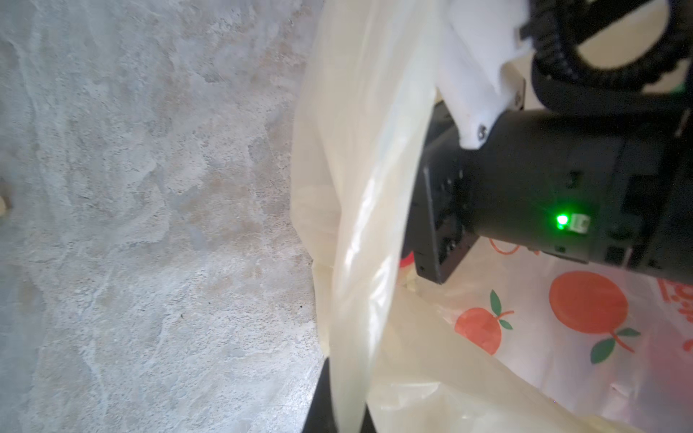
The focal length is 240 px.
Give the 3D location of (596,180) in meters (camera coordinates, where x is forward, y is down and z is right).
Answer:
(0.082, -0.015, 0.088)

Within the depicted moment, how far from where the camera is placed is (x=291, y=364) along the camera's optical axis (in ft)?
0.66

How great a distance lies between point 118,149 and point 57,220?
63mm

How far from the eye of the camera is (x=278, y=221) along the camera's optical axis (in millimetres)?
203

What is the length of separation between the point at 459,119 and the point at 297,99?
0.15 m

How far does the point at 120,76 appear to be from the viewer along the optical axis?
0.610ft

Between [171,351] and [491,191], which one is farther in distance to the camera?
[171,351]

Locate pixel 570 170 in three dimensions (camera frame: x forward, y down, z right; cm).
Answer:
(8.6, -1.9, 8.3)

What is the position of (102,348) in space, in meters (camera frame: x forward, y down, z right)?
(0.175, 0.082, -0.170)

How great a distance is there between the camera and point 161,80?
19.2cm

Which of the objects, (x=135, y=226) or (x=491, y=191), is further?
(x=135, y=226)

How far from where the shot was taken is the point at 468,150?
0.11 m

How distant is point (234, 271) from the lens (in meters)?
0.20

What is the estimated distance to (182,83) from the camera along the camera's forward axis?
19.5 cm

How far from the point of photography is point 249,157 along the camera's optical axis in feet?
0.66

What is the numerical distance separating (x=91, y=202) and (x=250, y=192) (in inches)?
4.42

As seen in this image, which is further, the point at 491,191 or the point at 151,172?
the point at 151,172

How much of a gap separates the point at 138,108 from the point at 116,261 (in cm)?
11.1

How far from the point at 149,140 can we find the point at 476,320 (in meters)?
0.30

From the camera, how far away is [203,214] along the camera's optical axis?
0.638ft

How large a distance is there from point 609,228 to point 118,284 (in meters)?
0.28
